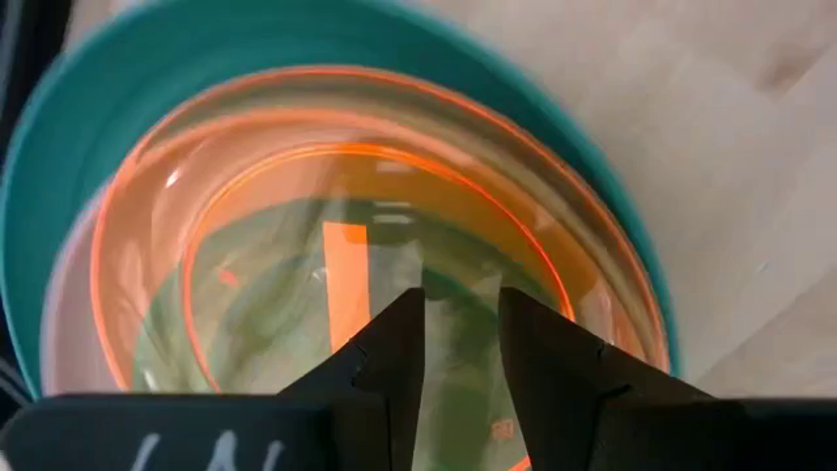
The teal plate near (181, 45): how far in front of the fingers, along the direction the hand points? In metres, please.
0.048
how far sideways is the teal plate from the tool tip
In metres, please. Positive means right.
-0.086
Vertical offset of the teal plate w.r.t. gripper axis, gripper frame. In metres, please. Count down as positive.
-0.068
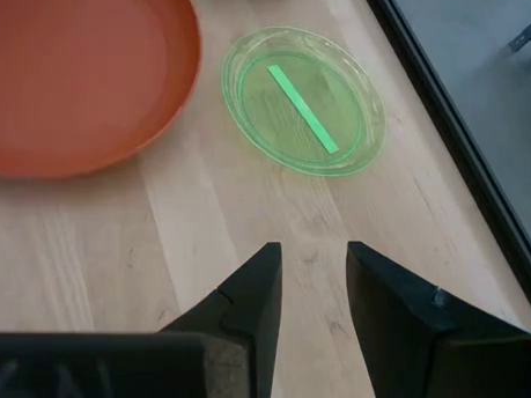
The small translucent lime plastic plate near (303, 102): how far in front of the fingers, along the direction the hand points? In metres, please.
0.250
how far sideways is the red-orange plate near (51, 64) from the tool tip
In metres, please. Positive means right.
-0.171
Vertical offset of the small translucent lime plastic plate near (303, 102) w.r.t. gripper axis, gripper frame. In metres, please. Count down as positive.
-0.013
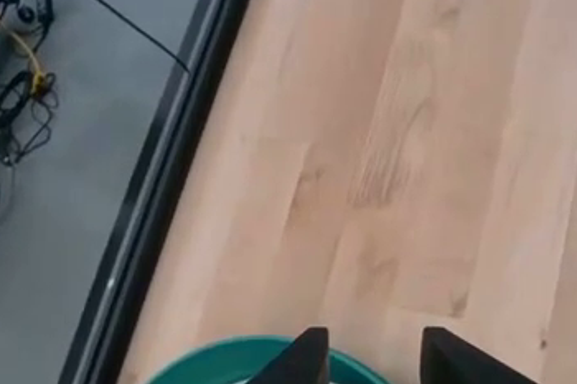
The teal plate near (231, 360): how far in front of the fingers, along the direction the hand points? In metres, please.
0.191
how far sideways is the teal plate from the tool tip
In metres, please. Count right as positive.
-0.068
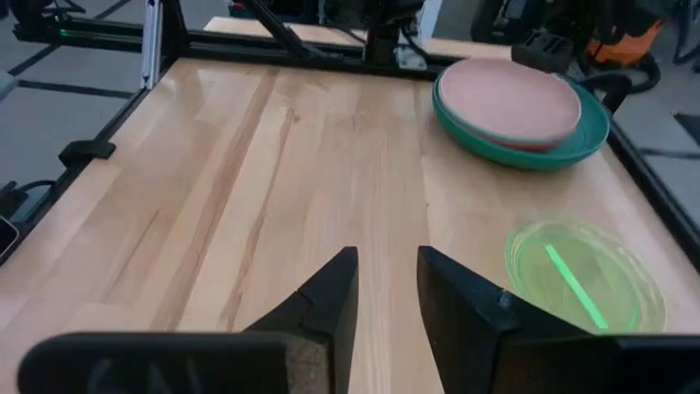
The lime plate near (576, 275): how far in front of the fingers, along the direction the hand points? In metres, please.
0.229
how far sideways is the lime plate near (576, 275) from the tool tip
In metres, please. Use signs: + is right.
0.231
